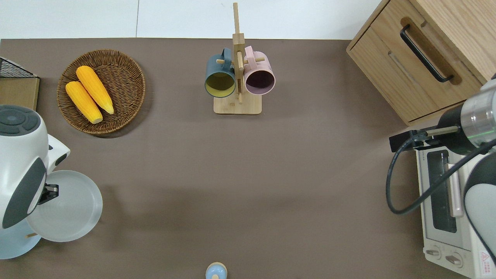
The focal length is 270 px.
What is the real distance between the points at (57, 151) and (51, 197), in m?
0.141
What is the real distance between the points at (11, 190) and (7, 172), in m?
0.025
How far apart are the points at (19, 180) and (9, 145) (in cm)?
5.1
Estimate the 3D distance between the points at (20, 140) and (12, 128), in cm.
1.9
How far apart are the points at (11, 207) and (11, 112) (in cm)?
13.8
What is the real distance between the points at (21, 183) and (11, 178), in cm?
1.4
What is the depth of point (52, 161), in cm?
51.8
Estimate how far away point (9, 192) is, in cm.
37.0
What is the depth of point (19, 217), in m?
0.390
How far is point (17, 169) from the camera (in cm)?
38.4
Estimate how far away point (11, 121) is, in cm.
38.8
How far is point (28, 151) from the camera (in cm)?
39.9
